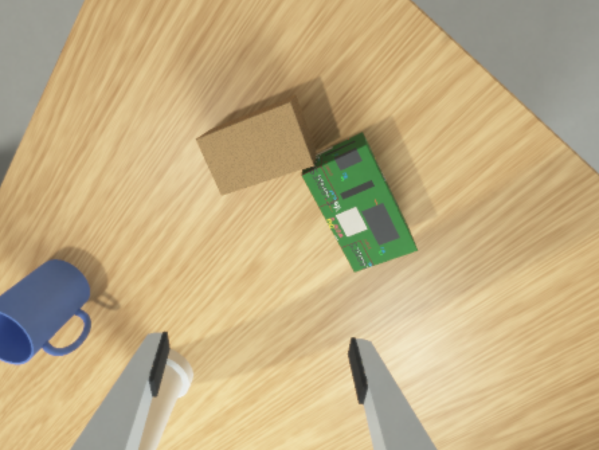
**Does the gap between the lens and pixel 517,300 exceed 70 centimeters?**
nope

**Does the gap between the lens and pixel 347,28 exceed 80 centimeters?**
nope

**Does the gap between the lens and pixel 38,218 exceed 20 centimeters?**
yep

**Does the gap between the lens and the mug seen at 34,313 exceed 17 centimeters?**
yep

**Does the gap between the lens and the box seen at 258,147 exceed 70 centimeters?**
nope

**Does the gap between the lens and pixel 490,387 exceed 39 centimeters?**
yep

